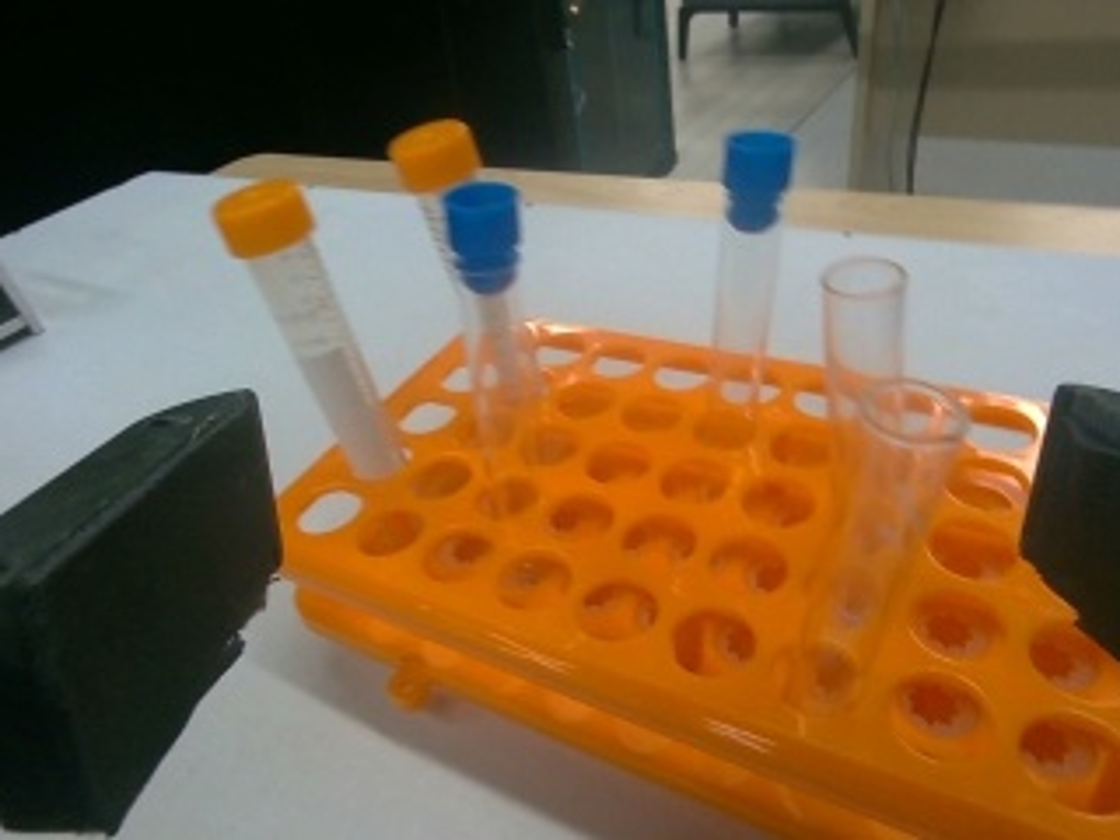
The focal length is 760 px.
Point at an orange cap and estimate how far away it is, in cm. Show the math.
Pixel: (432, 152)
Edge pixels: (400, 171), (471, 140)
Size in the image = sqrt((471 - 400)^2 + (171 - 140)^2) = 77 px
True size: about 1.9 cm
Depth = focal length * true size / size in the image = 760 * 1.9 / 77 = 18.8 cm
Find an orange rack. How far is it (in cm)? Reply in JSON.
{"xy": [572, 586], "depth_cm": 17.5}
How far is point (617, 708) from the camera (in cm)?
15.8
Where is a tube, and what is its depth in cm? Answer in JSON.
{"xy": [264, 215], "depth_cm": 17.0}
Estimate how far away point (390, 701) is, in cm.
21.5
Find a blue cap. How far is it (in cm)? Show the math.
Pixel: (757, 148)
Edge pixels: (759, 131), (759, 229)
Size in the image = 229 - 131 = 98 px
True size: about 2.1 cm
Depth = focal length * true size / size in the image = 760 * 2.1 / 98 = 16.3 cm
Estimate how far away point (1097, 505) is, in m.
0.074
